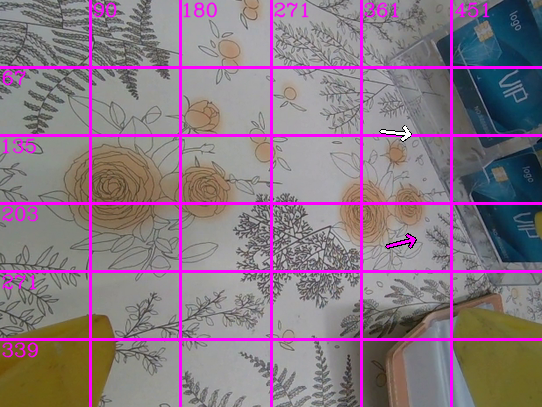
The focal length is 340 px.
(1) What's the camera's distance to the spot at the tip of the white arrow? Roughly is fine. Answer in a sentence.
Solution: The camera is 10 in from the spot at the tip of the white arrow.
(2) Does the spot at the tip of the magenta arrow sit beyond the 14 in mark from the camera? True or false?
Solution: False.
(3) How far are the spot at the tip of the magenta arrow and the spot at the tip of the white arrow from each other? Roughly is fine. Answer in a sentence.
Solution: I get 3 in.
